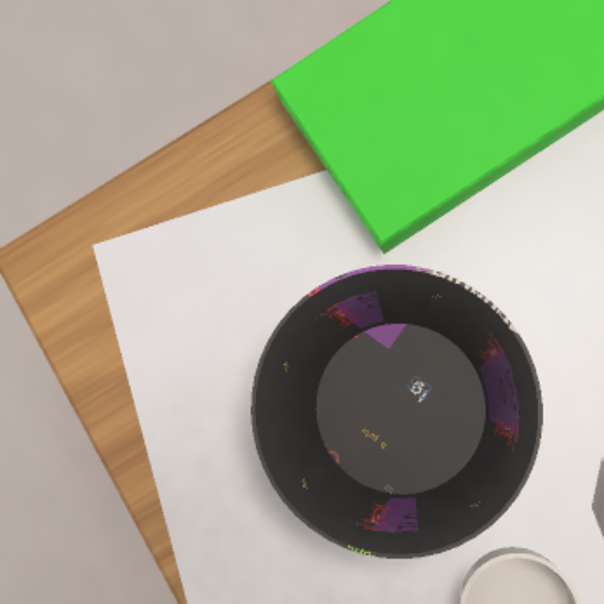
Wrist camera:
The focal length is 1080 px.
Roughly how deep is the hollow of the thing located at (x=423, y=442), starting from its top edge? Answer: ~65 mm.
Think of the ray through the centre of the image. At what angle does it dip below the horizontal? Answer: ~82°.
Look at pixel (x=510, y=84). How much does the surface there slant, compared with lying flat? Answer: ~0°.
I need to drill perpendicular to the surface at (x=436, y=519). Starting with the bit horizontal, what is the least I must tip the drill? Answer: ~9°.
